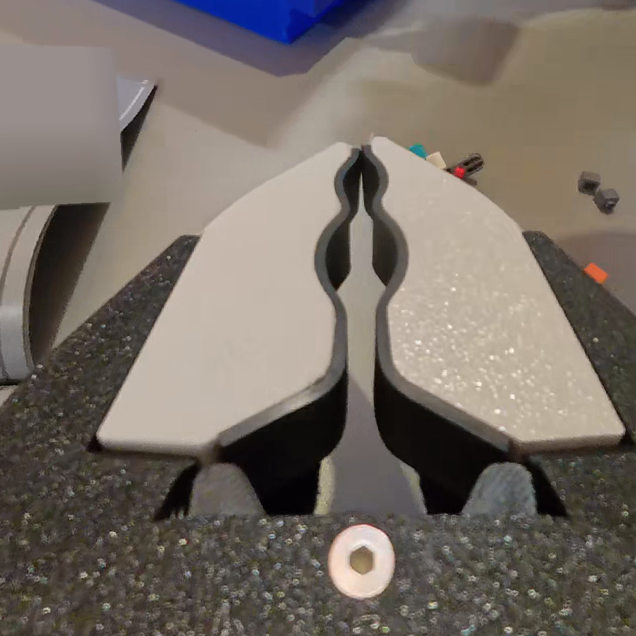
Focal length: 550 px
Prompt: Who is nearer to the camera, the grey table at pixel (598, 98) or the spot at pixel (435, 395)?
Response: The spot at pixel (435, 395).

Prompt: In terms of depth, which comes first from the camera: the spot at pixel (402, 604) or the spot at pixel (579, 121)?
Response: The spot at pixel (402, 604).

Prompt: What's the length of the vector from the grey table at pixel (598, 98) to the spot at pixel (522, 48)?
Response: 0.063 m.

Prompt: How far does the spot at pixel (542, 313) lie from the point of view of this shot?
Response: 0.079 m.

